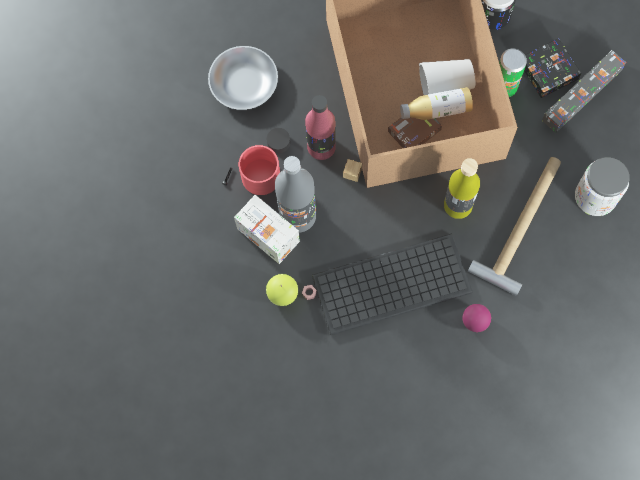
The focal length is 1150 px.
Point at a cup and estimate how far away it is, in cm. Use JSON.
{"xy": [446, 76], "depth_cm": 239.6}
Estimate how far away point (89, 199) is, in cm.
242.0
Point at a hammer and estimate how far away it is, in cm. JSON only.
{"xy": [516, 235], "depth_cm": 235.2}
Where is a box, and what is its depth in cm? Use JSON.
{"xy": [583, 91], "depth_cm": 242.6}
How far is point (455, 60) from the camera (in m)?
2.427
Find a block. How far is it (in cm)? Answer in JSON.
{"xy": [352, 170], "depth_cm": 239.4}
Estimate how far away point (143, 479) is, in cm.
224.8
